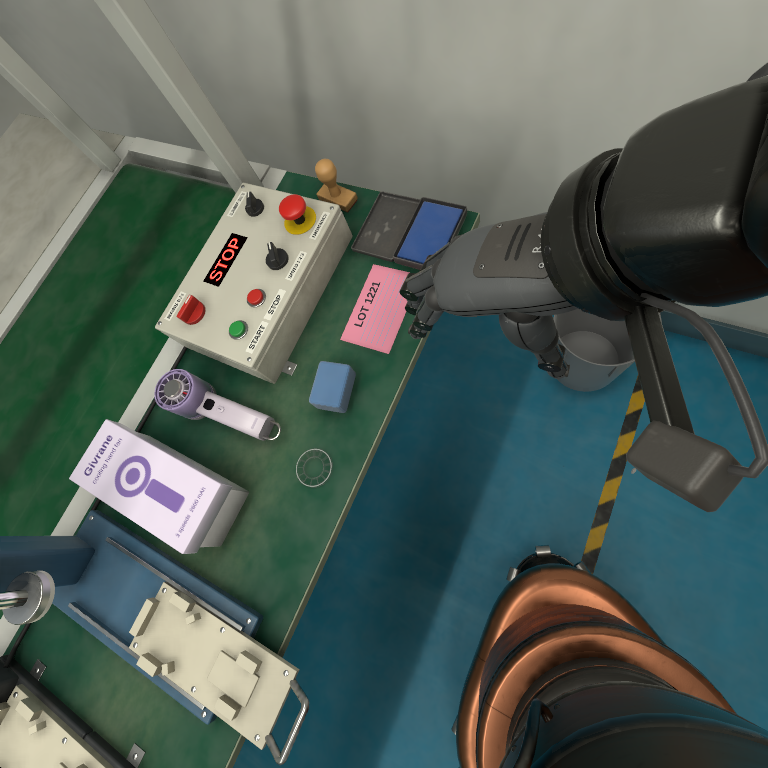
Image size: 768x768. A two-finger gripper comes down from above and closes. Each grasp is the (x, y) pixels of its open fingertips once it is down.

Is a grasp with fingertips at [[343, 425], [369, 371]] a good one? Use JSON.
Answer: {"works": false, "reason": "slips"}

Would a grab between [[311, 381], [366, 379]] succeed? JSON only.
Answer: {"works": true}

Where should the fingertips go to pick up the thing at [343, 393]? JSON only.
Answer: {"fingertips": [[309, 380], [366, 389]]}

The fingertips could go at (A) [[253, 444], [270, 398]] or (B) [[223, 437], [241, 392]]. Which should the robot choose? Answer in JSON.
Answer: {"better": "B", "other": "off_balance"}

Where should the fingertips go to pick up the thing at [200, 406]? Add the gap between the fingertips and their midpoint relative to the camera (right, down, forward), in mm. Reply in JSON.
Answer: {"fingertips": [[220, 431], [241, 396]], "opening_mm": 56, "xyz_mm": [-215, 42, 609]}

